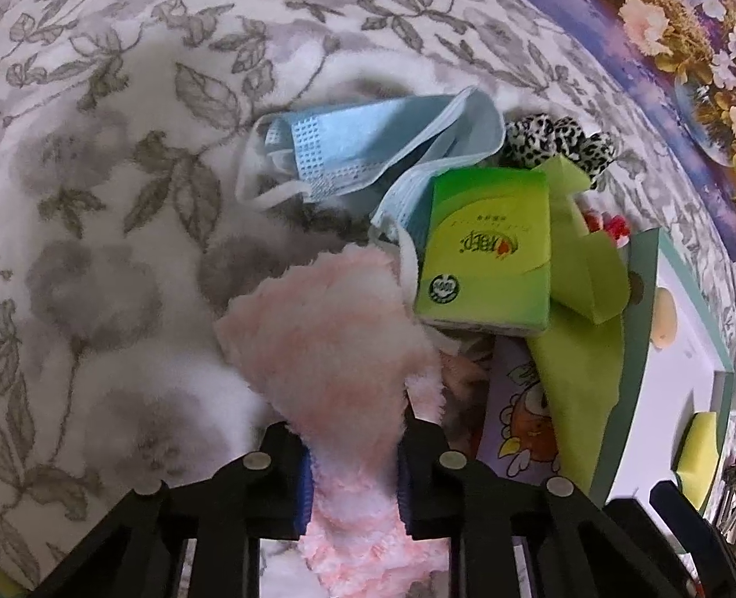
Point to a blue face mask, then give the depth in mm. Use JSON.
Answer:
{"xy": [374, 141], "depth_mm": 135}

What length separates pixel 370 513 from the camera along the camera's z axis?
0.093m

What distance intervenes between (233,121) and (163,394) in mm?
126

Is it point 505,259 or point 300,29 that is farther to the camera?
point 300,29

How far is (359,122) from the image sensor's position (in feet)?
0.432

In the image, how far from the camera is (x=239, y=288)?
0.136m

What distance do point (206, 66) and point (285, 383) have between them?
0.168 metres

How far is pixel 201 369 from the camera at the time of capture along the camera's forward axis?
0.125 meters

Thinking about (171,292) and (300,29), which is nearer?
(171,292)

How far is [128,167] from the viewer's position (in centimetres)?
12.7

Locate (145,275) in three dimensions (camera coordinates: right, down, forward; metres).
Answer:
(-0.089, -0.010, 0.123)

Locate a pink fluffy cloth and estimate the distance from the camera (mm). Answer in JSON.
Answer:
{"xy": [327, 344], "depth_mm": 93}

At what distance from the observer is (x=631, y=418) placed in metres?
0.161

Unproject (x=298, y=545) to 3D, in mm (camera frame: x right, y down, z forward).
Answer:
(-27, 103, 121)

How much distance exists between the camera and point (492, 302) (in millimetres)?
118

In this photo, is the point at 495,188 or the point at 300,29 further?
the point at 300,29

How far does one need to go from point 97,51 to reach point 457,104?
0.205 meters

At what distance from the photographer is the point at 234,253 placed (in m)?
0.137

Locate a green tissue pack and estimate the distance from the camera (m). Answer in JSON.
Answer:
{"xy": [484, 251], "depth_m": 0.123}

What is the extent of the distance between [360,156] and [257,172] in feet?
0.154
